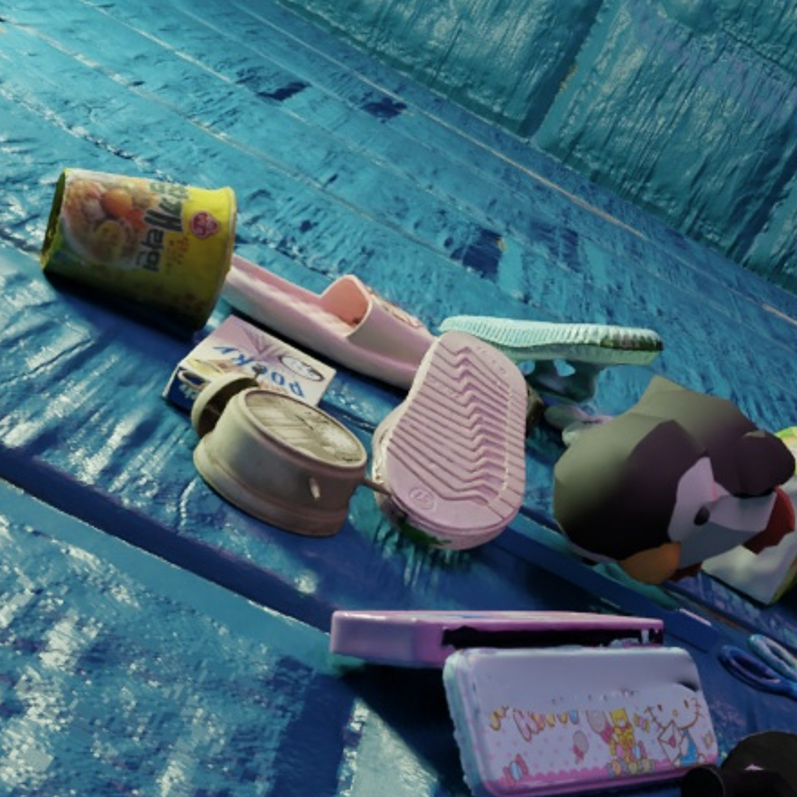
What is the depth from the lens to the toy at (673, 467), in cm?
107.4
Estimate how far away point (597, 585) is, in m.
1.076
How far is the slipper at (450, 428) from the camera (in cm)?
107.3
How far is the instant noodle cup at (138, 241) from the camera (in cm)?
109.4
